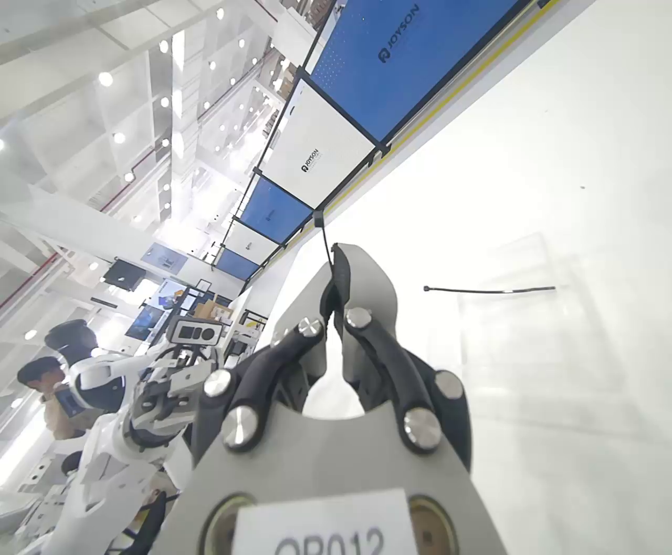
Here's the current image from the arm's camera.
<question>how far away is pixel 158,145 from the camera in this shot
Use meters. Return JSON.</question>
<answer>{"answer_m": 6.180}</answer>
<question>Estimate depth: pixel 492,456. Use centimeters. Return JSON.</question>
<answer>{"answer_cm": 16.0}</answer>
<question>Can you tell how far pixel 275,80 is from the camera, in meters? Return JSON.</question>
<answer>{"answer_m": 6.362}</answer>
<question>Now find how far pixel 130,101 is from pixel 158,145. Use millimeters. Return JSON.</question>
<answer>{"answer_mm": 995}</answer>
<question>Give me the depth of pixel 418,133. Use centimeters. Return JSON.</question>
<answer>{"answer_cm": 206.5}</answer>
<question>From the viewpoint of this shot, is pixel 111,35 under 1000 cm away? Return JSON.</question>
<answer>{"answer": true}</answer>
